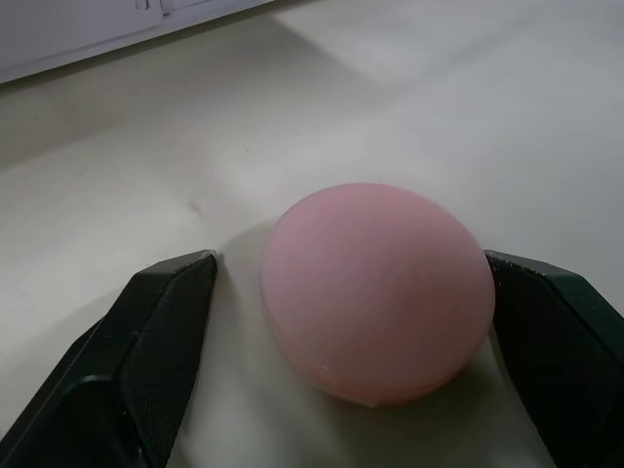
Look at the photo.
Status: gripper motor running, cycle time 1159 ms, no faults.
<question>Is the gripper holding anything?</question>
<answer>Not clearly; a pink object sits between its fingers</answer>
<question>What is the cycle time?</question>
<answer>The cycle time is 1159 ms.</answer>
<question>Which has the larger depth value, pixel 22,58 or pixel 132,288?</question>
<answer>Pixel 22,58</answer>
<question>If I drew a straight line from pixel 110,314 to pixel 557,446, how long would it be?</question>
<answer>3.5 inches</answer>
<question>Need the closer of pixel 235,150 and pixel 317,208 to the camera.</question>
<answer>Pixel 317,208</answer>
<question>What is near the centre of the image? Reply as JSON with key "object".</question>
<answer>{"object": "smooth, rounded pink object"}</answer>
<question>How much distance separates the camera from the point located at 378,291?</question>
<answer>3.2 inches</answer>
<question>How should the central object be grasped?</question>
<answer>Gently, by its sides, with fingers centred</answer>
